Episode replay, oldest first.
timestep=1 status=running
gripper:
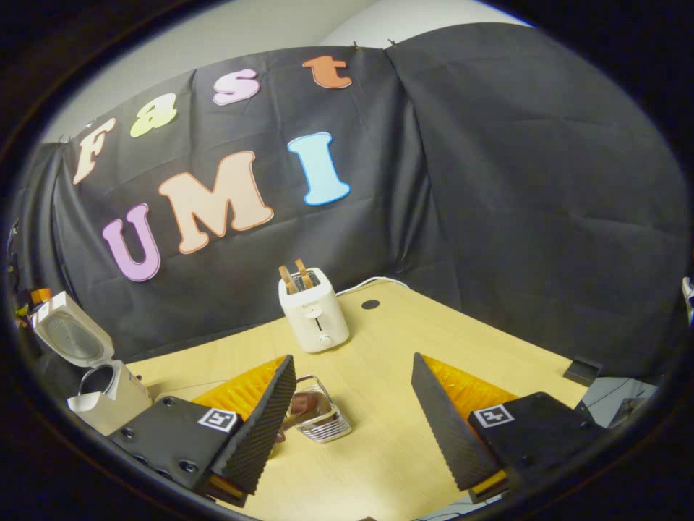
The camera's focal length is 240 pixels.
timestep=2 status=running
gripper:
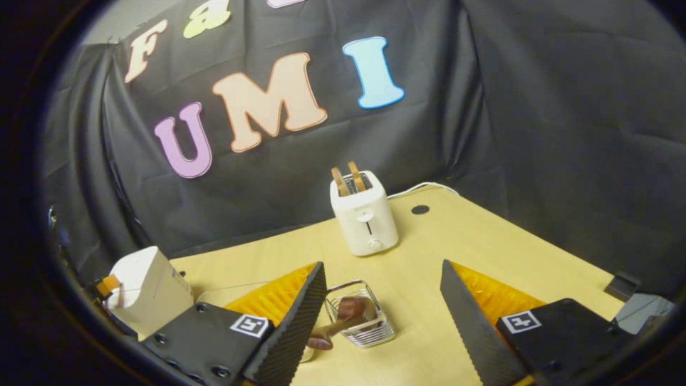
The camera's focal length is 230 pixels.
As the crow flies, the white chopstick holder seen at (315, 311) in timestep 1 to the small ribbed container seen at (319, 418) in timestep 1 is 28.0 cm.
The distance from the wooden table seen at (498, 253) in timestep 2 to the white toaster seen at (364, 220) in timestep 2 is 31.7 cm.
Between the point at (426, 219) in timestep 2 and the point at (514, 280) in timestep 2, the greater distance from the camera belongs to the point at (426, 219) in timestep 2.
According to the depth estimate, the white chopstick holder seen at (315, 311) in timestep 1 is 49.5 cm from the camera.
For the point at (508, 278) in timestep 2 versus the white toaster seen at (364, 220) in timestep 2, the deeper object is the white toaster seen at (364, 220) in timestep 2.
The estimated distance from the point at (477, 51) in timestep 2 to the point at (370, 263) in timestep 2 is 101.0 cm.
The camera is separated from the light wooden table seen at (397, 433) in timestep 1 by 26.2 cm.
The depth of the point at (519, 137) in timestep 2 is 66.2 cm.
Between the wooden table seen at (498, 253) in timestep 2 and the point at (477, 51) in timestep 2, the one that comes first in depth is the wooden table seen at (498, 253) in timestep 2.
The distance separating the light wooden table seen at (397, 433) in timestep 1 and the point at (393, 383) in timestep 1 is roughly 13.1 cm.
